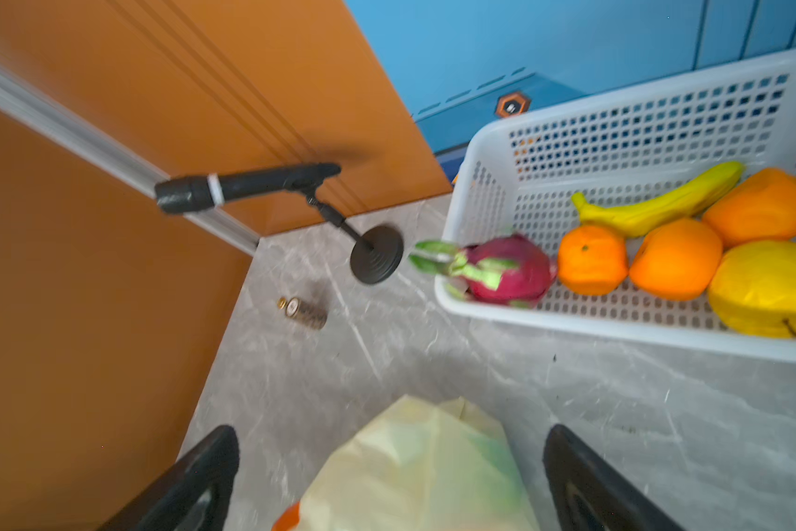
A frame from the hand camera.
1. Which lateral direction should the end effector move to get clear of the plastic bag at (420,485)?
left
2. Relative to the gripper's fingertips, which is farther away, the orange at (679,255) or the white basket at (620,146)?
white basket
3. Which way along the image's horizontal axis does the banana need to go to meet the plastic bag at (420,485)? Reply with left or right.
left
4. Image-space vertical direction needed to move the orange at (679,255) onto the plastic bag at (420,485): up or down?
down
